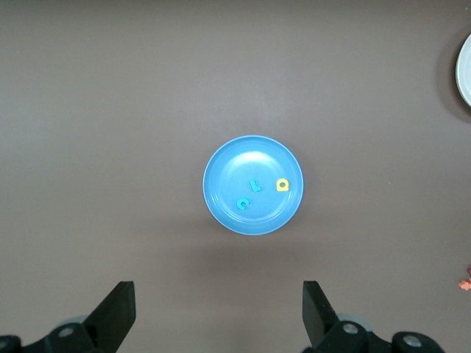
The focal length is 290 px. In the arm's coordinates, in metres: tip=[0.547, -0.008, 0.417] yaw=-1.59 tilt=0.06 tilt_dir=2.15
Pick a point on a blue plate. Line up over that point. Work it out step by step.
Blue plate: pixel (252, 179)
Where the gripper would land: (243, 184)
Error right in the picture ~ 0.019 m
Error up in the picture ~ 0.010 m
Picture right, in the arm's axes = (cos(yaw), sin(yaw)) = (cos(-1.59), sin(-1.59)) = (-0.019, -1.000)
Picture up, in the arm's axes = (-sin(yaw), cos(yaw)) = (1.000, -0.019)
Move = error right * picture right + error up * picture up = 0.019 * (-0.019, -1.000) + 0.010 * (1.000, -0.019) = (0.010, -0.019) m
Target = tip + move = (0.547, -0.008) + (0.010, -0.019) = (0.557, -0.027) m
Length of the move = sqrt(0.010**2 + (-0.019)**2) = 0.021 m
Lined up to begin with (within 0.02 m)? 0.021 >= 0.02, so no
